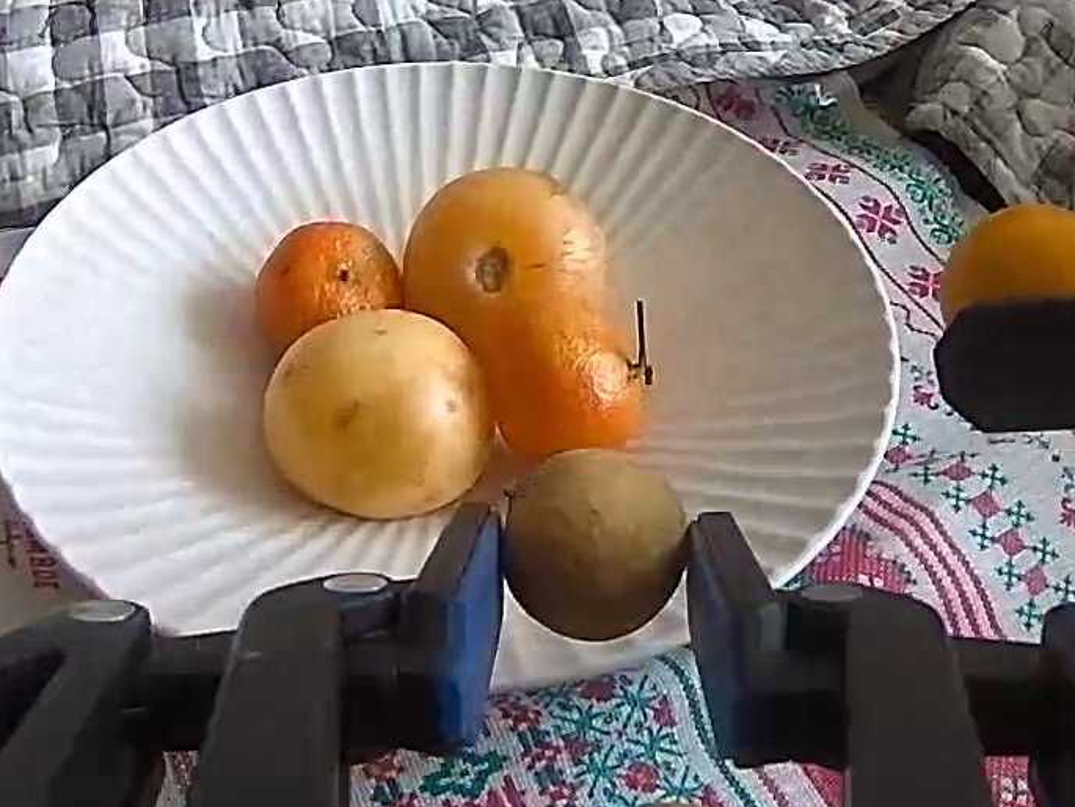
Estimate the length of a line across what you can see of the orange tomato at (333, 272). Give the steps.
Real span ≈ 3.5 cm
Endpoints: (255, 303), (388, 251)
Span in the image = √((388 − 255)² + (303 − 251)²) = 143 px
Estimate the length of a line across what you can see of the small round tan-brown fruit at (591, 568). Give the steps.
Real span ≈ 2.5 cm
Endpoints: (586, 639), (602, 449)
Span in the image = √((602 − 586)² + (639 − 449)²) = 191 px
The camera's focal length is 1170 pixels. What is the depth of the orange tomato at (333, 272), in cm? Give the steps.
Distance = focal length × real span / span in the image = 1170 × 3.5 / 143 = 28.6 cm
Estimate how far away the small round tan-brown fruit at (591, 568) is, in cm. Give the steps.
Distance = focal length × real span / span in the image = 1170 × 2.5 / 191 = 15.3 cm
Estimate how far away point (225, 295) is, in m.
0.296
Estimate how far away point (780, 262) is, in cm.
29.7
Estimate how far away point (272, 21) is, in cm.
36.0
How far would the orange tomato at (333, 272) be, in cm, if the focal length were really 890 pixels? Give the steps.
Distance = focal length × real span / span in the image = 890 × 3.5 / 143 = 21.8 cm
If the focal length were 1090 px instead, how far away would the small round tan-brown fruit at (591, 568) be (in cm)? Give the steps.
Distance = focal length × real span / span in the image = 1090 × 2.5 / 191 = 14.3 cm
